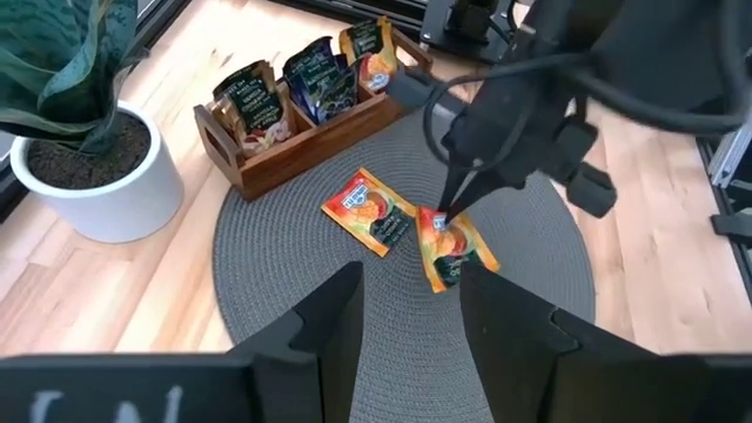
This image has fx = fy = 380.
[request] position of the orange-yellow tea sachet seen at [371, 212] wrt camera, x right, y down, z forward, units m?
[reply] [-0.007, -0.003, 0.373]
